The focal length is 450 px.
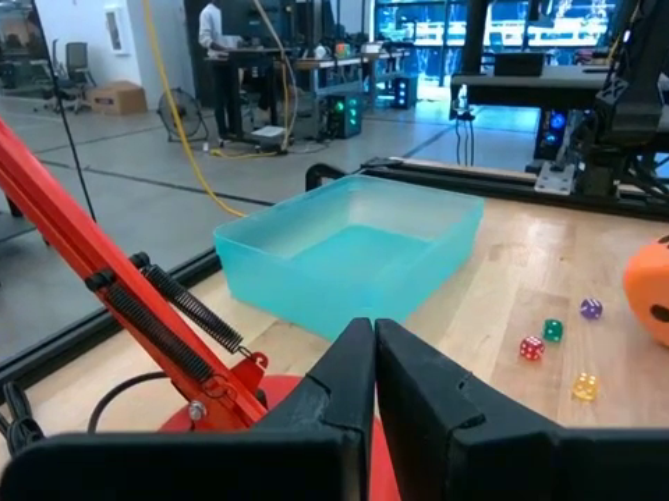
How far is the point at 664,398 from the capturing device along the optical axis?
317 mm

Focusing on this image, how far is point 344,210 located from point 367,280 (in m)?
0.148

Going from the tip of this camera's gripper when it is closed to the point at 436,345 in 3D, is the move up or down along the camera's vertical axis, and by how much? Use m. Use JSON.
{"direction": "down", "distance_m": 0.059}

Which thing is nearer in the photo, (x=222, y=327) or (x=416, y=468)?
(x=416, y=468)

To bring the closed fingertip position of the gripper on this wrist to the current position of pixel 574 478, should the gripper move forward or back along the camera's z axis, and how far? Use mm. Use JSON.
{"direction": "back", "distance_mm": 74}

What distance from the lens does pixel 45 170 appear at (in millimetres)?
206

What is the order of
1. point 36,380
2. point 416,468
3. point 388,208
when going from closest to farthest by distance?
point 416,468
point 36,380
point 388,208

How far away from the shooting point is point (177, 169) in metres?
3.862

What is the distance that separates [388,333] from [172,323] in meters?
0.135

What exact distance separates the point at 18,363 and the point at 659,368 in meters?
0.483

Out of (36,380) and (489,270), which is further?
(489,270)

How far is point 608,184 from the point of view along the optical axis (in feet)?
2.087

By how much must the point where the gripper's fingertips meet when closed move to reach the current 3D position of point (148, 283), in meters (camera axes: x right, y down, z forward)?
(-0.094, -0.005, 0.096)

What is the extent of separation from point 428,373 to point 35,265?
275.8 cm

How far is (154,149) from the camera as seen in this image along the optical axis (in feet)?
14.671

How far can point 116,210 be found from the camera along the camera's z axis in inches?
117.93

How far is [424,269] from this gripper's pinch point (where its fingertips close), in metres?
0.307

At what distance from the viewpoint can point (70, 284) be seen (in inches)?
84.51

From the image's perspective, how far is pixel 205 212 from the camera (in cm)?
295.1

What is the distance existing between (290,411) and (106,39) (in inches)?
258.24

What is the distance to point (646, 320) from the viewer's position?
364 millimetres

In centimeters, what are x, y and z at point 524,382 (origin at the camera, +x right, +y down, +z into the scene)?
(14.1, 9.8, 33.4)

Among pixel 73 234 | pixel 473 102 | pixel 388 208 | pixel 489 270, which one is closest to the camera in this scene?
pixel 73 234

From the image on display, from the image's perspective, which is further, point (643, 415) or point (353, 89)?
point (353, 89)

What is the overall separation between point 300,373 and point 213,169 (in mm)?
3769

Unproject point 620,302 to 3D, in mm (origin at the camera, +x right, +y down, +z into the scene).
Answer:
(274, 50, 431)

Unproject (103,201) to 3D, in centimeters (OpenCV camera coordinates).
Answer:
(-163.1, -35.0, 316.5)
